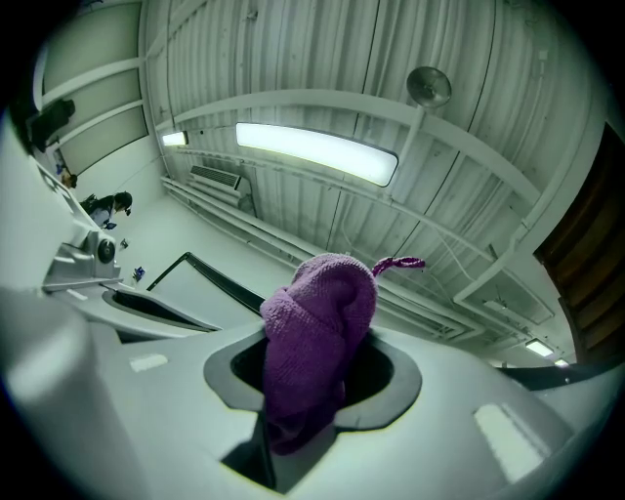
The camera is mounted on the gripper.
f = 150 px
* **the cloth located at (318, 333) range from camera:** 0.06 m
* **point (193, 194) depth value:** 2.08 m
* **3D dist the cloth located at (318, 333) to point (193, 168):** 2.91 m
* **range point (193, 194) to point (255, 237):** 1.52 m
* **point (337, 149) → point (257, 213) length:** 1.64 m
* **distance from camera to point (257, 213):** 2.04 m
